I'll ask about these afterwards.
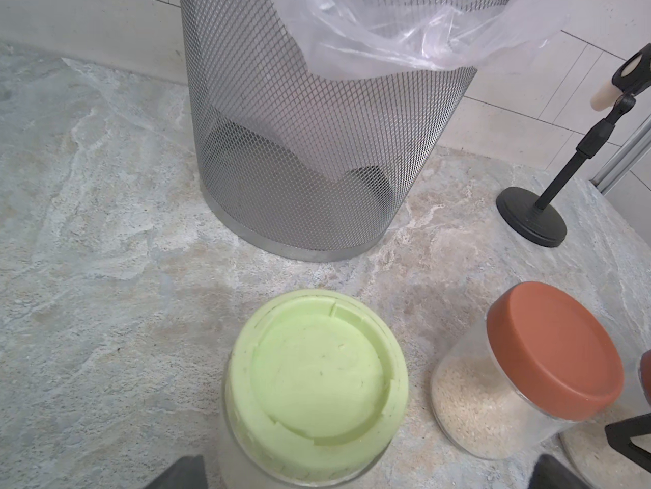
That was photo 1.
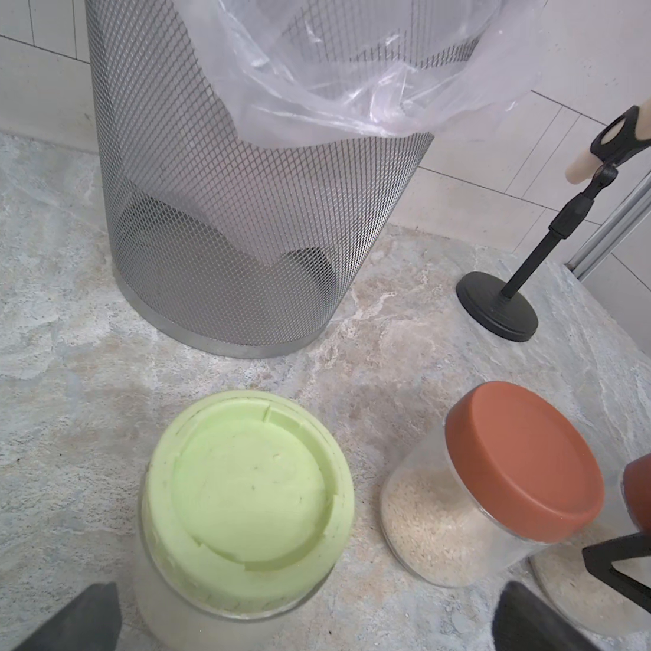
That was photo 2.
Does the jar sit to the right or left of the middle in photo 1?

right

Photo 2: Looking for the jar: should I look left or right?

right

